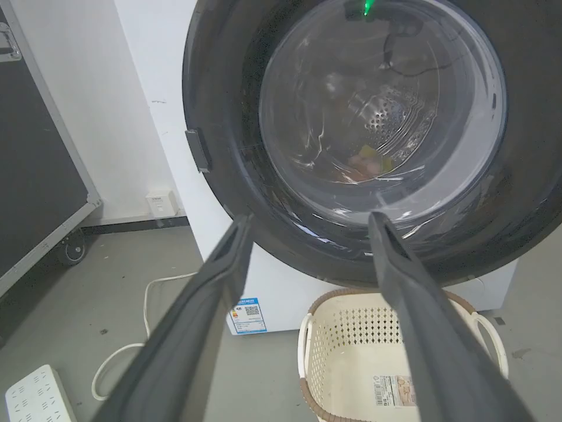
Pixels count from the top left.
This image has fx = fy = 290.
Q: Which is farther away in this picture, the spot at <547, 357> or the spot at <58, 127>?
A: The spot at <58, 127>
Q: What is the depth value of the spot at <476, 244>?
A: 0.399 meters
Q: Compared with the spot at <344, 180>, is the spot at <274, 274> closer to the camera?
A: No
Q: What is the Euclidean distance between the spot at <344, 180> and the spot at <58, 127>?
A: 1.025 meters
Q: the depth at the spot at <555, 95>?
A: 0.308 meters
